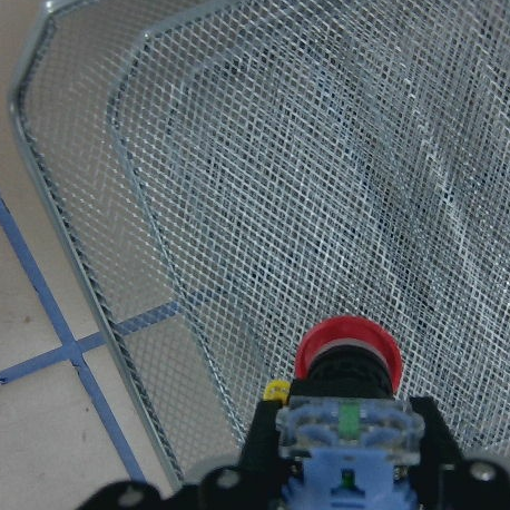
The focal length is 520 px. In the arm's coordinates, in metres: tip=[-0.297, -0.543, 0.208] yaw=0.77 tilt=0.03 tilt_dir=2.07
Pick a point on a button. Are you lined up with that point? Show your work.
Button: pixel (346, 365)
Spot straight below the gripper: (343, 429)
Gap right in the image ≈ 0.002 m
Gap up in the image ≈ 0.016 m
Image right, in the arm's axes = (cos(yaw), sin(yaw)) = (cos(0.77), sin(0.77)) = (0.718, 0.696)
Image up, in the arm's axes = (-sin(yaw), cos(yaw)) = (-0.696, 0.718)
Move = gap right × image right + gap up × image up = 0.002 × (0.718, 0.696) + 0.016 × (-0.696, 0.718) = (-0.010, 0.013) m
Goal = tip + move = (-0.297, -0.543) + (-0.010, 0.013) = (-0.307, -0.530) m
Length of the move = √((-0.010)² + 0.013²) = 0.016 m
Lined up (within 0.02 m)? 0.016 < 0.02, so yes
